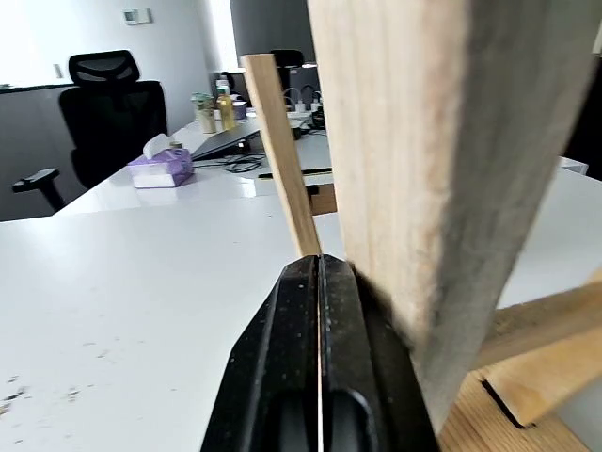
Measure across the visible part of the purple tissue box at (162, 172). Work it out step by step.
Physical size ≈ 7.7 cm
Edge pixels: (157, 153), (166, 187)
Size in pixels = sqrt((166 - 157)^2 + (187 - 153)^2) = 35 px
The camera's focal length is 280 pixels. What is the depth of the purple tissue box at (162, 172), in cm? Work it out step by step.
Distance from the camera = focal length * physical size / size in pixels = 280 * 7.7 / 35 = 61.6 cm
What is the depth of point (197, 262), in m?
0.389
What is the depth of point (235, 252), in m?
0.405
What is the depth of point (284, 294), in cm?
7.2
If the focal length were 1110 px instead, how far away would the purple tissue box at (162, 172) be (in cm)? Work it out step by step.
Distance from the camera = focal length * physical size / size in pixels = 1110 * 7.7 / 35 = 244.2 cm
